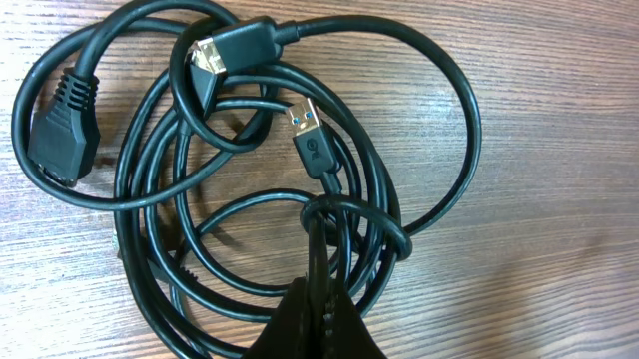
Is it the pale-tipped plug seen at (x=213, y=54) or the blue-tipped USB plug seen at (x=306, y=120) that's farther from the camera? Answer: the blue-tipped USB plug
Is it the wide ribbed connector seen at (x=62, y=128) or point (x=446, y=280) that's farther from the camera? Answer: point (x=446, y=280)
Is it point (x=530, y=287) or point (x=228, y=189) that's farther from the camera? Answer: point (x=530, y=287)
